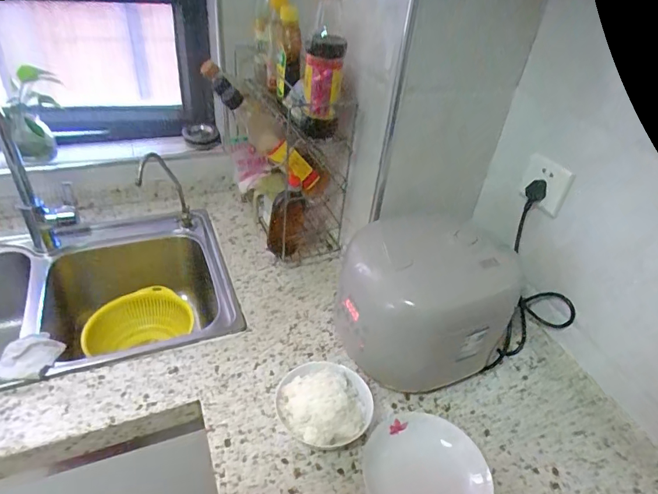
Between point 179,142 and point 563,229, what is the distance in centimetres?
90.3

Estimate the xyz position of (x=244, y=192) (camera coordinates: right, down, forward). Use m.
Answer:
(-0.214, -0.138, 1.099)

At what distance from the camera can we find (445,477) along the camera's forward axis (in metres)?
0.563

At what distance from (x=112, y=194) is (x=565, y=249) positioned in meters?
0.956

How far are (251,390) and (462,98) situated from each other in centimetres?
58.6

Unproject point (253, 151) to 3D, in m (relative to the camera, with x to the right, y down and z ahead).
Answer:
(-0.181, -0.227, 1.036)

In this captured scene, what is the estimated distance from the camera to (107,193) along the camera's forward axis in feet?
3.329

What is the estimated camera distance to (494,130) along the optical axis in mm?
812

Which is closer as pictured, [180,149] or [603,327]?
[603,327]

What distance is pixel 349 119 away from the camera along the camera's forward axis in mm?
762

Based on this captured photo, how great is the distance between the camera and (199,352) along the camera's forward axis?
72.5 cm

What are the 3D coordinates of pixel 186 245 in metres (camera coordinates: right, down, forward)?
(-0.324, -0.003, 0.986)

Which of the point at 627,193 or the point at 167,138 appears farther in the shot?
the point at 167,138

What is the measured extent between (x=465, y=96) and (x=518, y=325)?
419 mm

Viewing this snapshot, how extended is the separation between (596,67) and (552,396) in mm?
516

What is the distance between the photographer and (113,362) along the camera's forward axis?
0.696 metres

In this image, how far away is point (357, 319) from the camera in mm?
670

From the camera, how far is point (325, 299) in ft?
2.792

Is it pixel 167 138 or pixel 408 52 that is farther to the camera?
pixel 167 138

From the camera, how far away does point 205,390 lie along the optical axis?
0.676 m

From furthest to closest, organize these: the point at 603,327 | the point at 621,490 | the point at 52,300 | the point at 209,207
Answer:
the point at 209,207 → the point at 52,300 → the point at 603,327 → the point at 621,490

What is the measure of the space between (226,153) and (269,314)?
1.610 feet

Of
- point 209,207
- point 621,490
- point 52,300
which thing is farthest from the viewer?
point 209,207
